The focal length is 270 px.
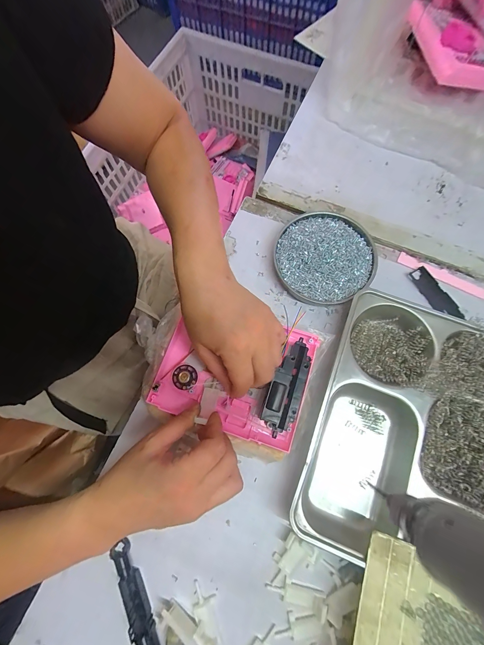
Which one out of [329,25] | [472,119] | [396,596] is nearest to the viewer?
[396,596]

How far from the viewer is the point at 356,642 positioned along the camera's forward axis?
0.24m

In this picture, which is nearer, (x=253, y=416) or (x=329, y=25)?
(x=253, y=416)

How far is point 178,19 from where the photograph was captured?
1.26 metres

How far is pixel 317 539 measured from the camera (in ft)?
0.86

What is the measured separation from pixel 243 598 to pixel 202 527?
78 millimetres

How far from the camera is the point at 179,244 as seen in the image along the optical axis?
268 millimetres

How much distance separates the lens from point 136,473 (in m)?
0.22

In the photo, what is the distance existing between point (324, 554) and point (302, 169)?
512mm

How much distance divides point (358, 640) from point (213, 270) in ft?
1.17

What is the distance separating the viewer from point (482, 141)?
423 mm

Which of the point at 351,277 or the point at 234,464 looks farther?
the point at 351,277

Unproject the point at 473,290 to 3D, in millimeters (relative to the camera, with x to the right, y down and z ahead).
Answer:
(317, -43, 369)

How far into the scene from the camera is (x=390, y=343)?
1.086 ft

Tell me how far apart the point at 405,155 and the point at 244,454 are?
0.50 metres

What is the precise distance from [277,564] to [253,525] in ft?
0.14

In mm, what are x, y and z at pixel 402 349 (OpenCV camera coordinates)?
(194, 33, 326)

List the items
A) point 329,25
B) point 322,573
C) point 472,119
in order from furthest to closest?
point 329,25 > point 472,119 > point 322,573

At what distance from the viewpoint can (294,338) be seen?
0.32m

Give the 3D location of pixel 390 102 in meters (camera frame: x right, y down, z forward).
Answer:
(0.233, -0.345, 0.423)

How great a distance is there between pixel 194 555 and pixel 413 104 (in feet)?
2.24

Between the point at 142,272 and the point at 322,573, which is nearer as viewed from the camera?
the point at 322,573

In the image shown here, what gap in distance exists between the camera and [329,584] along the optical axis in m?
0.28
